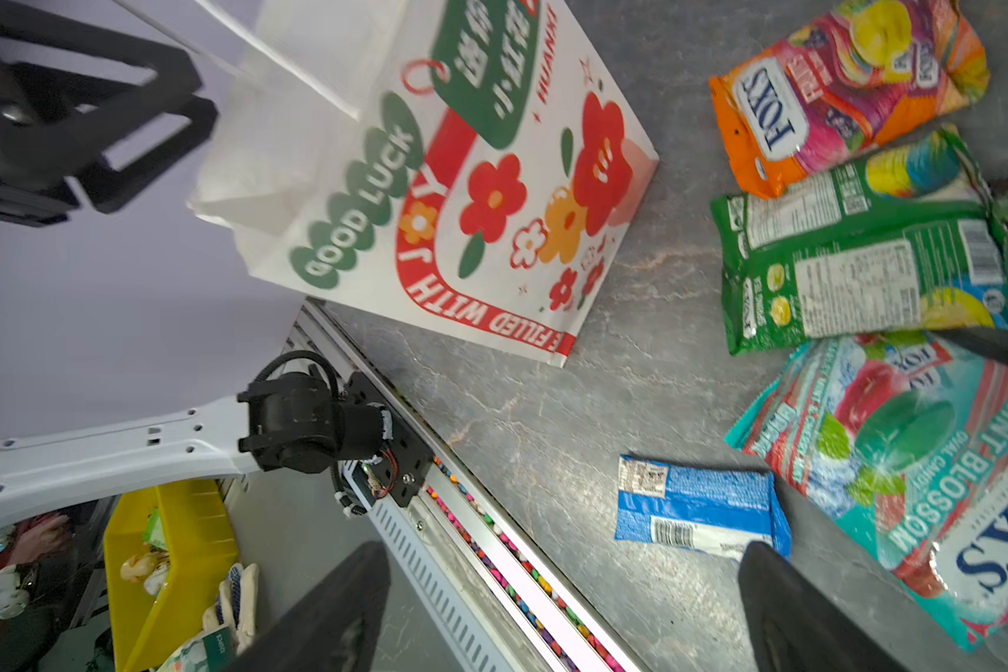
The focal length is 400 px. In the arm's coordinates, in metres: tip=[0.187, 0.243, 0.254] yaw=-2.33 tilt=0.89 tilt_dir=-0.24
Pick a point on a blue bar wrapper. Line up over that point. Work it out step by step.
Blue bar wrapper: pixel (695, 509)
Where the gripper would land: (724, 492)
Gap right in the image ≈ -0.021 m
Gap up in the image ≈ -0.011 m
Image right, in the arm's axes = (cos(yaw), sin(yaw)) = (cos(-2.33), sin(-2.33)) = (-0.688, -0.725)
Image up, in the arm's axes = (-sin(yaw), cos(yaw)) = (0.725, -0.688)
Move = gap right × image right + gap up × image up = -0.021 × (-0.688, -0.725) + (-0.011) × (0.725, -0.688) = (0.006, 0.023) m
Target = tip + move = (0.187, 0.243) + (0.006, 0.023) = (0.193, 0.266) m
Length of the move = √(0.006² + 0.023²) = 0.024 m
Lined up before moving (within 0.02 m)? 0.024 ≥ 0.02, so no
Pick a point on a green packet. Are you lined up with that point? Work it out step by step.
Green packet: pixel (876, 251)
Where the gripper would land: (724, 492)
Gap right in the image ≈ 0.106 m
Gap up in the image ≈ 0.134 m
Image right, in the arm's axes = (cos(yaw), sin(yaw)) = (cos(-2.33), sin(-2.33)) = (-0.688, -0.725)
Image up, in the arm's axes = (-sin(yaw), cos(yaw)) = (0.725, -0.688)
Move = gap right × image right + gap up × image up = 0.106 × (-0.688, -0.725) + 0.134 × (0.725, -0.688) = (0.024, -0.169) m
Target = tip + move = (0.187, 0.243) + (0.024, -0.169) = (0.211, 0.074) m
Length of the move = √(0.024² + (-0.169)²) = 0.171 m
Lined up (within 0.02 m)? 0.171 ≥ 0.02, so no
